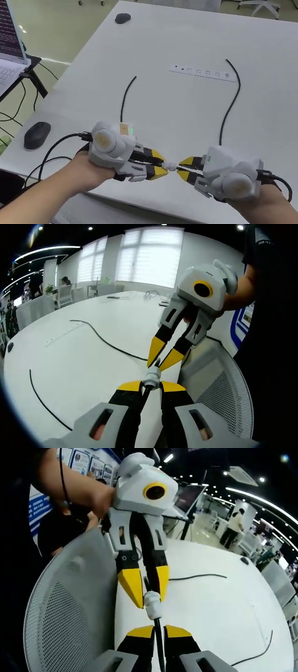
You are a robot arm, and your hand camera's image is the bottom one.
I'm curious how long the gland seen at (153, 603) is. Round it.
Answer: Somewhere around 3 centimetres.
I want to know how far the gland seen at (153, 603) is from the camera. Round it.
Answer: Approximately 12 centimetres.
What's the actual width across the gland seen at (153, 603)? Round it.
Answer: Something like 2 centimetres.
